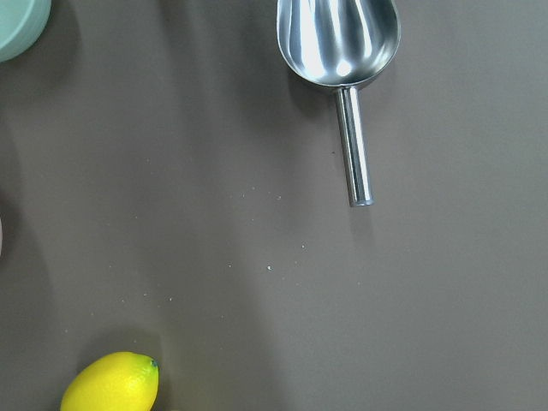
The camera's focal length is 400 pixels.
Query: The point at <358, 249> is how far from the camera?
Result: Approximately 14.2 in
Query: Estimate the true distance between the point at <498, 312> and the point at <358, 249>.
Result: Approximately 5.5 in
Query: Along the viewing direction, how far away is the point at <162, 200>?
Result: Approximately 14.5 in
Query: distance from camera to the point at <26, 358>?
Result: Approximately 15.0 in
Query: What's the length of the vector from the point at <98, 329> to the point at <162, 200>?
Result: Approximately 5.4 in
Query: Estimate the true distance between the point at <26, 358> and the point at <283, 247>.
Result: Approximately 10.7 in
